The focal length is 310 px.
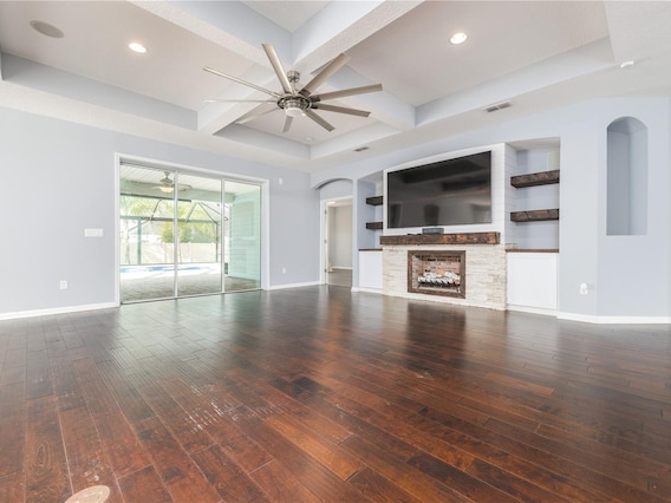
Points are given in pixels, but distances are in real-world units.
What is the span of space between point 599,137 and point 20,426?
6.07 meters

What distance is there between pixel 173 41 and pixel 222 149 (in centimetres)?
276

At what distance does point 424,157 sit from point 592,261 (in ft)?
10.1

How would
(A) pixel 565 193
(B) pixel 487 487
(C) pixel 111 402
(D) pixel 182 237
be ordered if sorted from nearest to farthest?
(B) pixel 487 487, (C) pixel 111 402, (A) pixel 565 193, (D) pixel 182 237

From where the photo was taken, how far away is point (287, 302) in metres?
5.42

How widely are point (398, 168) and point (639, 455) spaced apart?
5316 millimetres

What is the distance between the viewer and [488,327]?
3.67 meters

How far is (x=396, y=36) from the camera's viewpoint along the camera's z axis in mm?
3266

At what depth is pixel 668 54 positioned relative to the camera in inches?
118

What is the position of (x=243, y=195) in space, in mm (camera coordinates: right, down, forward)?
(-2059, -1268, 7084)

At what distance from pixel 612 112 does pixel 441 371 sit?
13.6ft

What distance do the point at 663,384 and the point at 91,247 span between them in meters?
6.84

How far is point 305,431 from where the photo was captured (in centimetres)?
164

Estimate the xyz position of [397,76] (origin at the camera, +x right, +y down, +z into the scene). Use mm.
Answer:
(814, -2296, 4070)

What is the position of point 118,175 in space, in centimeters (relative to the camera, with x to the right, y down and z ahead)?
(-358, -126, 524)

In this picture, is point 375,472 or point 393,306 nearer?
point 375,472

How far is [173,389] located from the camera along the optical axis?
2.14 m

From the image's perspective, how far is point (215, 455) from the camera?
4.78 feet

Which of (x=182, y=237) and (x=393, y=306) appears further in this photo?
(x=182, y=237)

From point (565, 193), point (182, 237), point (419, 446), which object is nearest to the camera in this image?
point (419, 446)

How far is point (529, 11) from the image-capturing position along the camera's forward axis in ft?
9.48

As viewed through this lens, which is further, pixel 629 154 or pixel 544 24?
pixel 629 154

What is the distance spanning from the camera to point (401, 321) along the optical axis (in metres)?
4.00
